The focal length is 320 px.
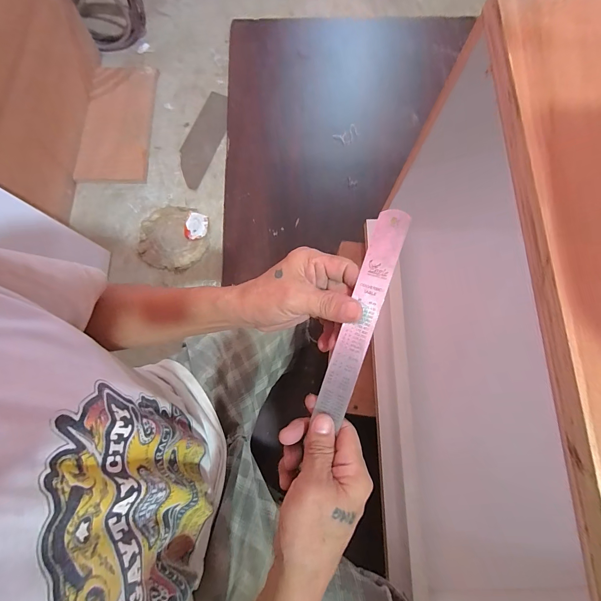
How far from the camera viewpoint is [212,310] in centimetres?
32.2

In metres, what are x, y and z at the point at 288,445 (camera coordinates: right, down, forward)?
(-0.011, 0.126, 0.270)

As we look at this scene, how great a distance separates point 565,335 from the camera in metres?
0.20

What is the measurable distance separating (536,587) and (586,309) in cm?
54.2

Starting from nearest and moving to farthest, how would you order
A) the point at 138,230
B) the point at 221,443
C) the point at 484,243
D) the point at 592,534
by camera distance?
the point at 592,534, the point at 221,443, the point at 484,243, the point at 138,230

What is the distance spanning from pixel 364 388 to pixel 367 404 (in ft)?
0.10

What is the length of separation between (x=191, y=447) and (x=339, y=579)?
9.92 inches

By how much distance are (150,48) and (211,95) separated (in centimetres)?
30.0

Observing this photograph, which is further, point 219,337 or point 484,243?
point 484,243

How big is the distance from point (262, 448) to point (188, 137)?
37.35 inches

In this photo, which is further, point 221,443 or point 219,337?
point 219,337

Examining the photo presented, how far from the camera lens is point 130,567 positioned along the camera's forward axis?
207mm

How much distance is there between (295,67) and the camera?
1109 millimetres

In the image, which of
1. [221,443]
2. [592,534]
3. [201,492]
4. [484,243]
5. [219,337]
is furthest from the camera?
[484,243]

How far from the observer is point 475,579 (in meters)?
0.48

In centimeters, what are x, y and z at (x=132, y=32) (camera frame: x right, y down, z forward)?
(-59.4, -94.2, 116.3)

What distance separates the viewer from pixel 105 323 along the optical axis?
14.09 inches

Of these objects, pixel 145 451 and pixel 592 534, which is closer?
pixel 592 534

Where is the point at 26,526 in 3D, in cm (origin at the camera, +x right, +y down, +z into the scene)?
(-13.6, 11.3, 15.2)

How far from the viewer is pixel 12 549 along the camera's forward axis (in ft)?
0.47

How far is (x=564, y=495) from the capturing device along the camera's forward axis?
1.677 feet

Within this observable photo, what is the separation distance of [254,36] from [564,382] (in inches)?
54.49

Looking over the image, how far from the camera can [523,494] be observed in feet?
1.75
